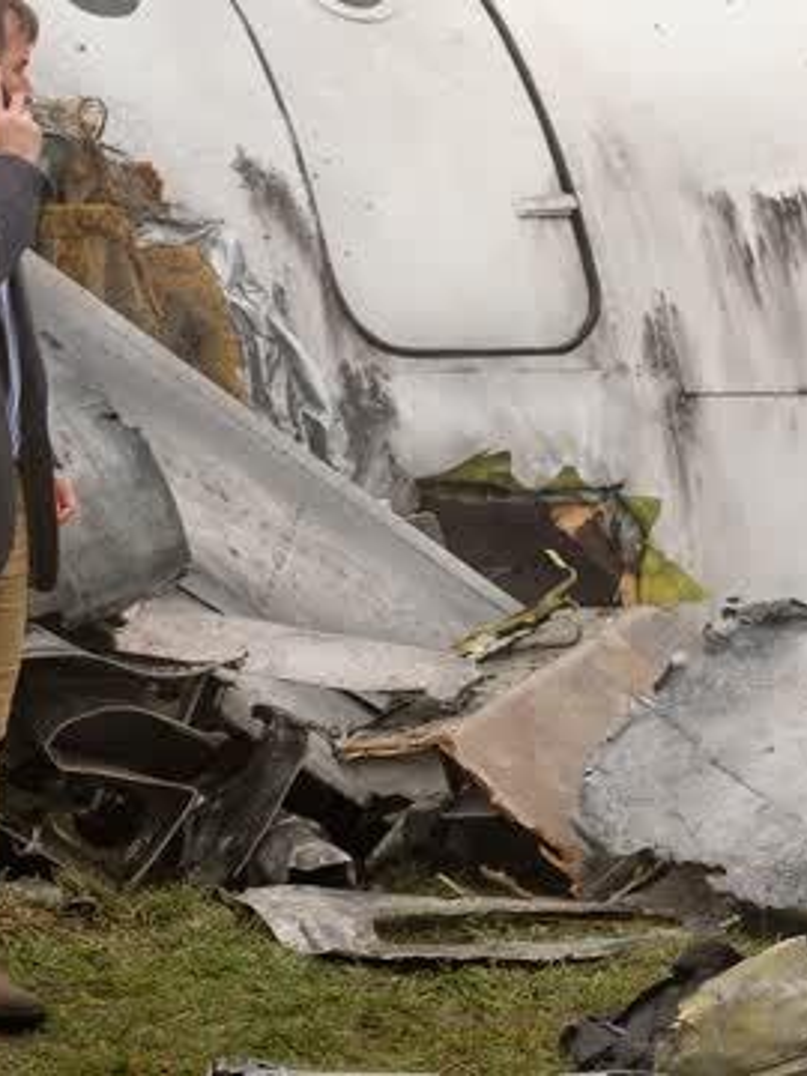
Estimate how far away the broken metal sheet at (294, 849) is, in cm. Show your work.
Edge pixels: (245, 873), (355, 873)
Physical size ≈ 27.3 cm
Size in pixels = 355 - 245 = 110 px
Focal length ≈ 3020 px
Depth = focal length * physical size / size in pixels = 3020 * 27.3 / 110 = 749.5 cm
